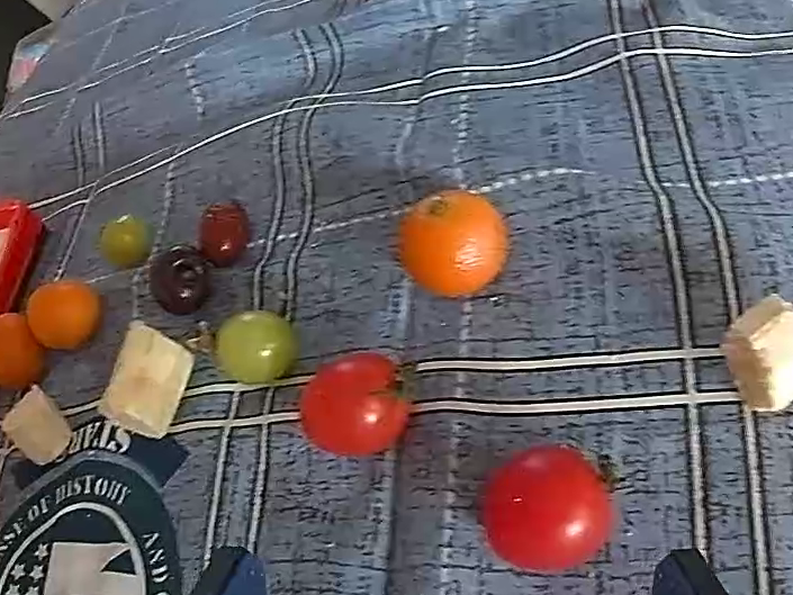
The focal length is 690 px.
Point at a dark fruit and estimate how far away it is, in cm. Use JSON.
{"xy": [177, 277], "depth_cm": 25.6}
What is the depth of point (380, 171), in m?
0.26
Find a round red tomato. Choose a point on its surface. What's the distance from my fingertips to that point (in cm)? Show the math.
Where the fingertips would meet: at (459, 568), depth ≈ 12.9 cm
Round red tomato: at (546, 505), depth ≈ 16.3 cm
Forward = object depth - fingertip depth = 16.3 - 12.9 = 3.4 cm
Right of the fingertips ≈ 2.1 cm
Down from the fingertips ≈ -0.6 cm
Total distance = √(forward² + right² + down²) = √(3.4² + 2.1² + (-0.6)²) = 4.0 cm
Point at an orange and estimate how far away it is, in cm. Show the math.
Position in the image: (451, 235)
Edges: (399, 243), (507, 243)
Apparent size = 507 - 399 = 108 px
Physical size ≈ 3.4 cm
Depth = focal length · physical size / apparent size = 690 · 3.4 / 108 = 21.7 cm
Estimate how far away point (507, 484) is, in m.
0.17
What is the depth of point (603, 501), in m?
0.16
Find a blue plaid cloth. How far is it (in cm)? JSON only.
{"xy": [664, 33], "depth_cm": 25.9}
